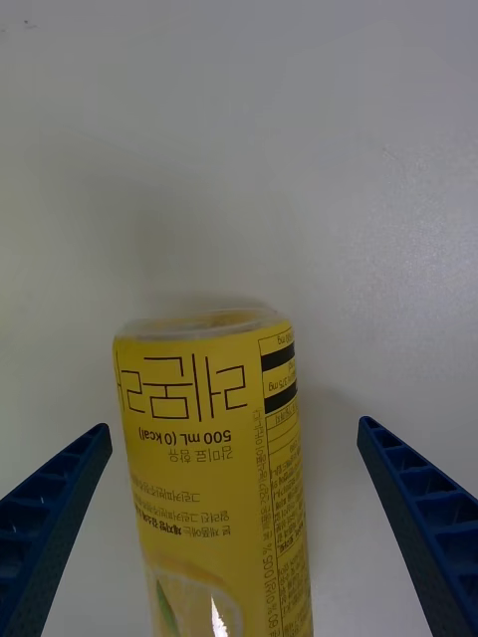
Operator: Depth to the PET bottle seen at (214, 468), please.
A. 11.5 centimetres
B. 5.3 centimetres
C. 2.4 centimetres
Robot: A. 11.5 centimetres
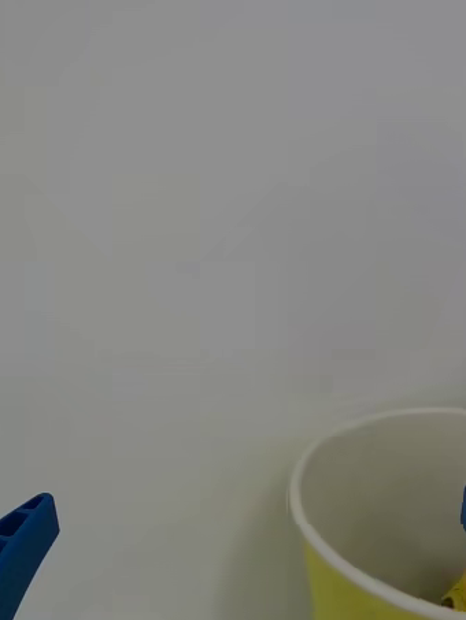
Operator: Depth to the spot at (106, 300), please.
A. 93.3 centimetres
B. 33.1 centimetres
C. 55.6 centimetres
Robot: B. 33.1 centimetres
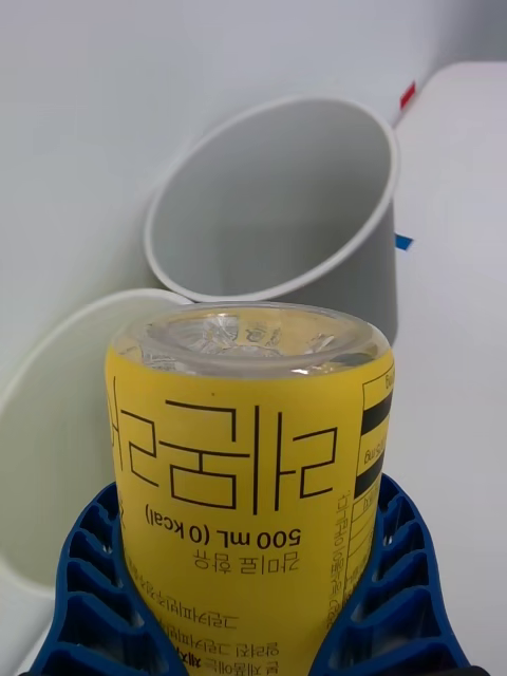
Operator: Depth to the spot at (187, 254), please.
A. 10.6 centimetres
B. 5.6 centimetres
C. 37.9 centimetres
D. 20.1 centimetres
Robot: C. 37.9 centimetres
